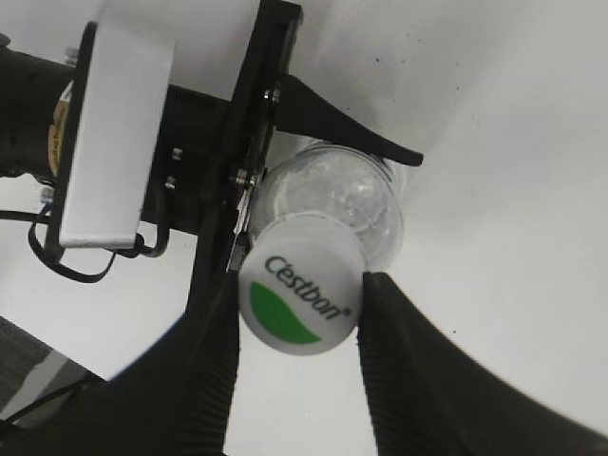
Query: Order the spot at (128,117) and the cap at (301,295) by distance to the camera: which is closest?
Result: The cap at (301,295)
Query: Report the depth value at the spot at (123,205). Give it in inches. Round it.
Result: 6 inches
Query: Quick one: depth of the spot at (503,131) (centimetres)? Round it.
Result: 26 centimetres
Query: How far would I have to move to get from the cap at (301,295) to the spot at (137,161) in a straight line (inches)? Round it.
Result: 3 inches
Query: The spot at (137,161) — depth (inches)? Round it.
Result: 6 inches
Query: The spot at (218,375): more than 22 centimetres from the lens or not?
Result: No
